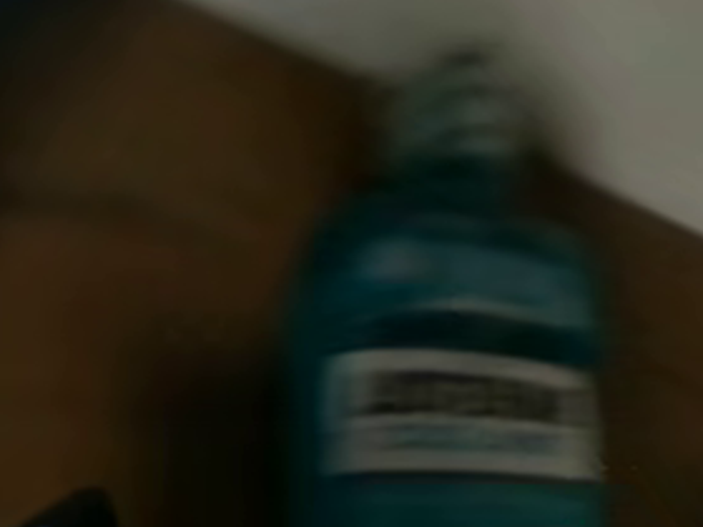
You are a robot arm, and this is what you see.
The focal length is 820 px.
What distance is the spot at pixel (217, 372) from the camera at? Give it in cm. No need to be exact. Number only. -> 19
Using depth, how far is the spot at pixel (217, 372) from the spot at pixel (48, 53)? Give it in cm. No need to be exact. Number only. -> 8
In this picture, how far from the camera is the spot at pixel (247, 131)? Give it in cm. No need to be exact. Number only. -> 21
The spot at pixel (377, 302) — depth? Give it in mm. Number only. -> 187
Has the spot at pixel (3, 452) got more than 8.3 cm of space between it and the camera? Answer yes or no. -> Yes.
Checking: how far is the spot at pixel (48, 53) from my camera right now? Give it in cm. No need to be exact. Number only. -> 20
